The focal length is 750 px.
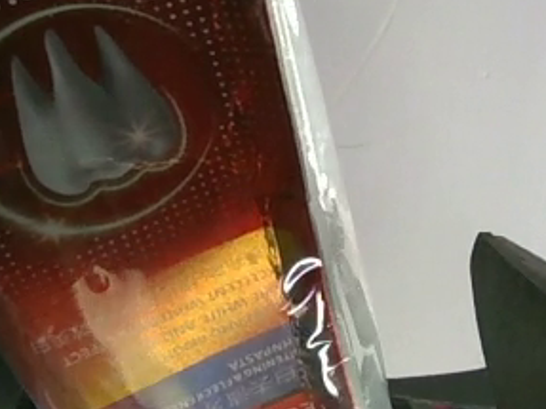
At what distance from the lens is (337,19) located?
724mm

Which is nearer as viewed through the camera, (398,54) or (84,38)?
(84,38)

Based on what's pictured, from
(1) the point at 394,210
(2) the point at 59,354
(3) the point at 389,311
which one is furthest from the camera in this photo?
(3) the point at 389,311

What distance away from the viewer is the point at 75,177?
92 mm

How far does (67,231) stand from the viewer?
9.8 centimetres

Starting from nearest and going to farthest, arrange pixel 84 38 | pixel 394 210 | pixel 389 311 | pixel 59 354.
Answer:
pixel 84 38, pixel 59 354, pixel 394 210, pixel 389 311

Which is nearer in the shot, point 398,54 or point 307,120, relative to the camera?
point 307,120

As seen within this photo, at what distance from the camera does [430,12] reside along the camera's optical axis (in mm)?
715

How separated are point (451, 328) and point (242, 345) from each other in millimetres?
777

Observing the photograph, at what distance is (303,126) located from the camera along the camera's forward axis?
9.5 cm

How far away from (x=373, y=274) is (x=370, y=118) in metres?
0.18

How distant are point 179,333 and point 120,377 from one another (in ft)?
0.04

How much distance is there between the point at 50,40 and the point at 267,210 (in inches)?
1.48

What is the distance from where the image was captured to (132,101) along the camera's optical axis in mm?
88

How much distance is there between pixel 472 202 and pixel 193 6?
74.2 centimetres

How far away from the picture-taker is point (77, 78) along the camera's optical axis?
0.08 metres

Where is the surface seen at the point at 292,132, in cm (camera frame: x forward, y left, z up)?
(9.6, -0.2, 0.9)

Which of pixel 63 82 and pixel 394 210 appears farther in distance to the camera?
pixel 394 210

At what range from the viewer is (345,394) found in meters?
0.13

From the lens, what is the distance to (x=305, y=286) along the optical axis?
0.377ft

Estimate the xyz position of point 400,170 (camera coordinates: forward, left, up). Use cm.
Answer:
(78.4, -13.3, 3.6)

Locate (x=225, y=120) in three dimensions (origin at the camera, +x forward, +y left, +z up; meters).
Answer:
(0.093, 0.006, 0.011)
